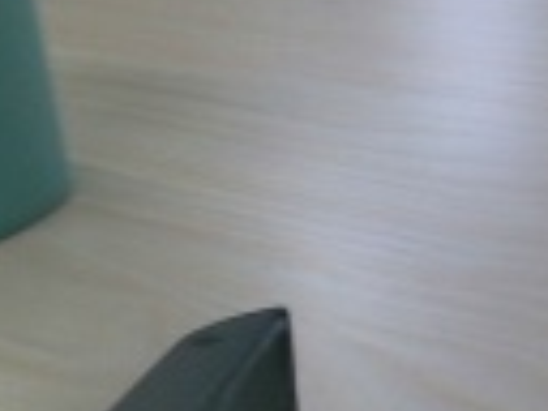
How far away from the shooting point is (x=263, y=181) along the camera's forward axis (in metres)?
0.307

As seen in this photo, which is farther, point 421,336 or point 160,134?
point 160,134

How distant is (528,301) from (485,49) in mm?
185

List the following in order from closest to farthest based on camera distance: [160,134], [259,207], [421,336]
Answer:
[421,336] → [259,207] → [160,134]

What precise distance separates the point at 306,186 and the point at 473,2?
0.185 m

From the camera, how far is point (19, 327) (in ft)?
0.836

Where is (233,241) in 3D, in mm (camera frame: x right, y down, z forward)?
(-10, 11, 277)

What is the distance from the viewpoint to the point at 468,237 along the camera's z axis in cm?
25.8

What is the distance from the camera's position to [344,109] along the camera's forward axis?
1.142 feet

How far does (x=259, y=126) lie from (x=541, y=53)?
119 mm

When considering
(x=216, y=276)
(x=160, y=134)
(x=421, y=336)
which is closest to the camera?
(x=421, y=336)

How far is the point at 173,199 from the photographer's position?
1.004 feet

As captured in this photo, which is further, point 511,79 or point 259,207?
point 511,79

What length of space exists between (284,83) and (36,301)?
15.0cm

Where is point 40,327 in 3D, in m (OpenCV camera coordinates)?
(-0.056, 0.031, 0.253)

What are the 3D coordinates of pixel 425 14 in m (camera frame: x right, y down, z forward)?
(0.070, -0.087, 0.431)

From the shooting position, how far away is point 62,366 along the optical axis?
237mm

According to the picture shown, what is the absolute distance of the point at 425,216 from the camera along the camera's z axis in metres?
0.271

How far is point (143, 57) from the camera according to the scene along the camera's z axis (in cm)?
42.2

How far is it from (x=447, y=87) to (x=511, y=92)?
25mm

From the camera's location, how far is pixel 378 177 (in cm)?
29.7

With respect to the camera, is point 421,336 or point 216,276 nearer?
point 421,336

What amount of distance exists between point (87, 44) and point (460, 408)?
29.6 cm
